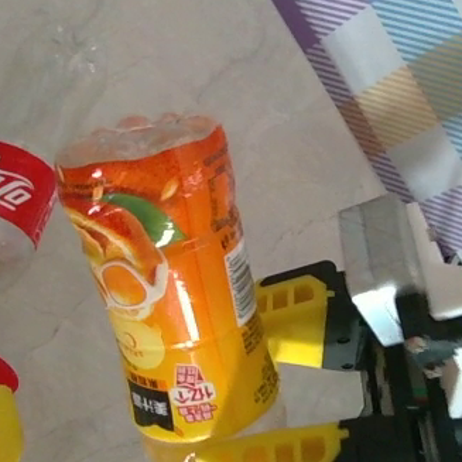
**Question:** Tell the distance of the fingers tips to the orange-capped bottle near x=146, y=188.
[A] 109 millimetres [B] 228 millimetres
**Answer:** [A]

